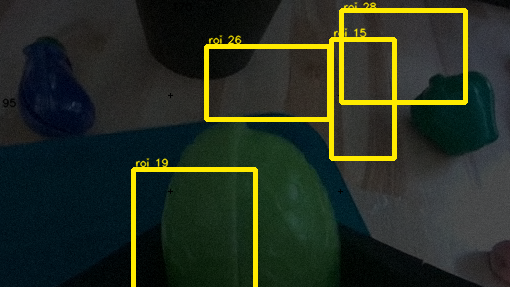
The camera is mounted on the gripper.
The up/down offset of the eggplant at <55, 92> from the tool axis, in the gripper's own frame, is 3.9 centimetres up.
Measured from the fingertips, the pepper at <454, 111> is 17.9 centimetres away.
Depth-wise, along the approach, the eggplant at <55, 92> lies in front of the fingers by 7.9 centimetres.
